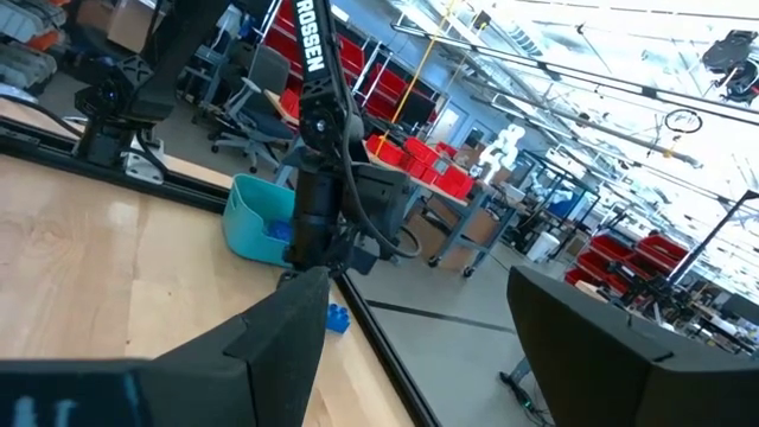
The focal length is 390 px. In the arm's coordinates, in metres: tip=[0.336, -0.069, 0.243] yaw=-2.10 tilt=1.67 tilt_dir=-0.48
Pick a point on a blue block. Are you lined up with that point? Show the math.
Blue block: pixel (338, 320)
Spot straight below the gripper: below the picture
Error right in the picture ~ 0.045 m
Error up in the picture ~ 0.361 m
Picture right, in the arm's axes = (cos(yaw), sin(yaw)) = (cos(-2.10), sin(-2.10)) = (-0.505, -0.863)
Picture up, in the arm's axes = (-sin(yaw), cos(yaw)) = (0.863, -0.505)
Move = error right * picture right + error up * picture up = 0.045 * (-0.505, -0.863) + 0.361 * (0.863, -0.505) = (0.289, -0.221) m
Goal = tip + move = (0.336, -0.069) + (0.289, -0.221) = (0.625, -0.290) m
Distance to move = sqrt(0.289**2 + (-0.221)**2) = 0.364 m
Lined up (within 0.02 m)? 0.364 >= 0.02, so no
